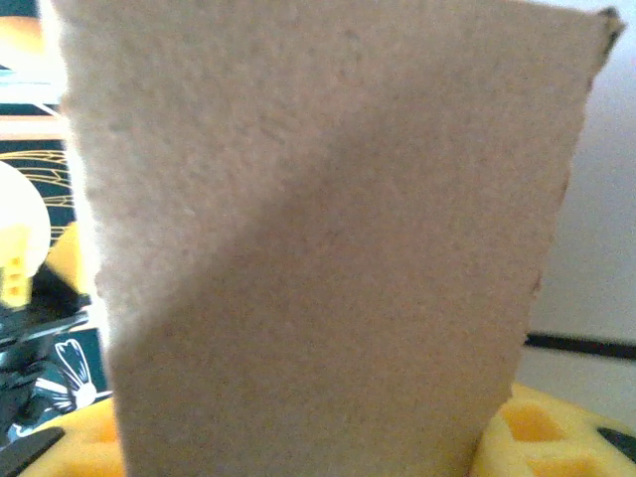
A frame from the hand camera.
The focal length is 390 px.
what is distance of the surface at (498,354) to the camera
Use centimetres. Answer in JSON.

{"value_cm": 6.7}

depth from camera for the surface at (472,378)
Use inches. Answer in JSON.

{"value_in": 2.6}

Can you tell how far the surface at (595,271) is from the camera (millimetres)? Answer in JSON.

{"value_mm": 79}

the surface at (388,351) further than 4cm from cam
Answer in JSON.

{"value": true}

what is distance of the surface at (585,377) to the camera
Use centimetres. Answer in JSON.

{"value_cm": 8.3}

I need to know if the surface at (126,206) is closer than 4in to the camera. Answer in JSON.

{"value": true}

